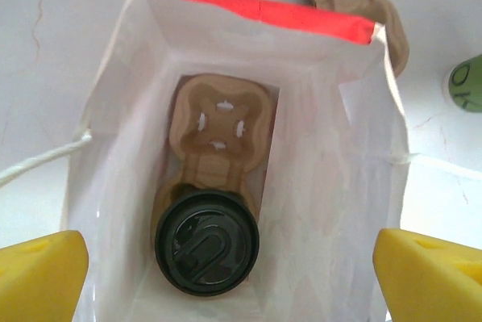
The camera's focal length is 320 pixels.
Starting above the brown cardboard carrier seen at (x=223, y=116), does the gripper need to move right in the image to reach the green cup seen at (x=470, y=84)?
yes
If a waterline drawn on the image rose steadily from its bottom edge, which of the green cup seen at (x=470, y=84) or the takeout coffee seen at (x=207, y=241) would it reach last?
the green cup
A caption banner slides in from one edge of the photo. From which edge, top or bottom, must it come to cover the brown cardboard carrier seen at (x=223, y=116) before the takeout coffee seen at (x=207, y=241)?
top
